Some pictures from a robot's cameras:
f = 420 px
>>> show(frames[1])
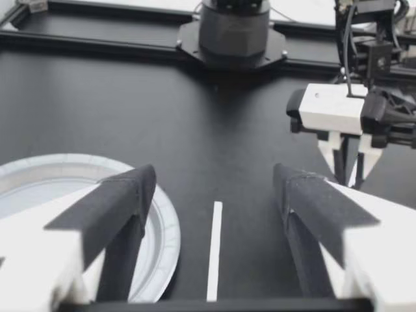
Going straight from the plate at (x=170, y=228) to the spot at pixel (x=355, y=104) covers 0.220 meters.
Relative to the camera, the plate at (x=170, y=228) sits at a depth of 0.430 meters.
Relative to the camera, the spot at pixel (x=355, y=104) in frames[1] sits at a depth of 0.386 meters.
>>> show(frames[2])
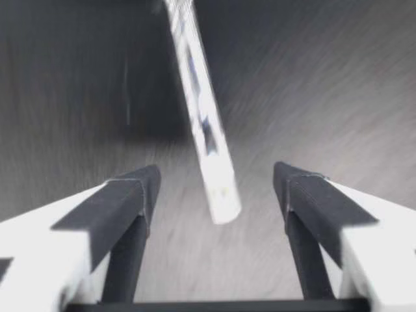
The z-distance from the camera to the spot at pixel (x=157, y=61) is 0.198 meters.
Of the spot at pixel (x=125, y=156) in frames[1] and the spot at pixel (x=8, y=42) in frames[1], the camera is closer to the spot at pixel (x=125, y=156) in frames[1].
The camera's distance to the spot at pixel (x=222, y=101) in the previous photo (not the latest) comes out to 0.640 meters.
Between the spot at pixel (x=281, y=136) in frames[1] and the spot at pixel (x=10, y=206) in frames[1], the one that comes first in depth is the spot at pixel (x=10, y=206) in frames[1].
